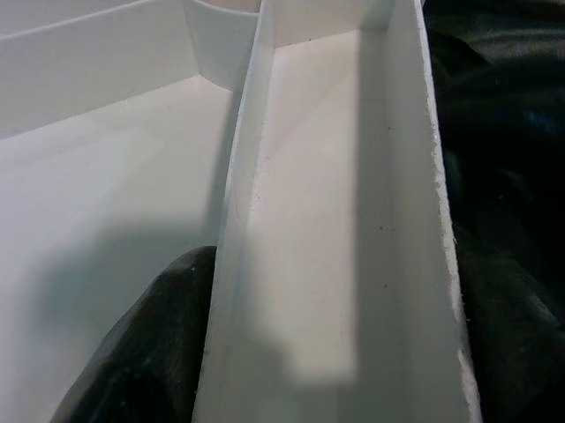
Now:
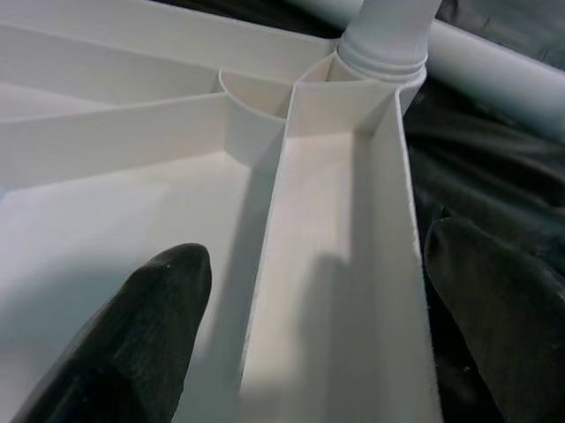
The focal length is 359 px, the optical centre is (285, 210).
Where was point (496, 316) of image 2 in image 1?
on the gripper
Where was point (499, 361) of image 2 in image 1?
on the gripper
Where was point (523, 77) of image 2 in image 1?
out of view
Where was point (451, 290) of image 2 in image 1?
on the gripper
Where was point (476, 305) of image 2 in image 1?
on the gripper
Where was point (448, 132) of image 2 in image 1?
out of view
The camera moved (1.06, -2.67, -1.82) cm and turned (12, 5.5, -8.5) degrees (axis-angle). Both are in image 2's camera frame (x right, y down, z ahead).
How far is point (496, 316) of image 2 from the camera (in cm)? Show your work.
Same point in image 1: it moves with the camera, so can't triangulate
Depth ≈ 7.2 cm
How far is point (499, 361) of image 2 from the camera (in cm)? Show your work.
Same point in image 1: it moves with the camera, so can't triangulate
Depth ≈ 7.0 cm
